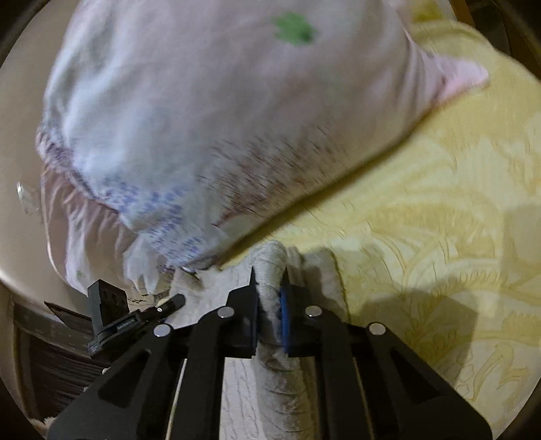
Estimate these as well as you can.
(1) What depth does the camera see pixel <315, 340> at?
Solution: 0.067 m, roughly.
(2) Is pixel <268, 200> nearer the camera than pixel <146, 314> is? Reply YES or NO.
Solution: YES
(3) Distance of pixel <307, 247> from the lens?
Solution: The camera is 0.185 m from pixel <307, 247>.
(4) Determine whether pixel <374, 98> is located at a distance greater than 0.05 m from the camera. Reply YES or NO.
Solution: YES
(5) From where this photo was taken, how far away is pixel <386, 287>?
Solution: That's 0.122 m.
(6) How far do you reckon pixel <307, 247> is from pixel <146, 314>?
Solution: Around 0.213 m.
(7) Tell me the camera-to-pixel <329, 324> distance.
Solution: Estimated at 0.070 m.
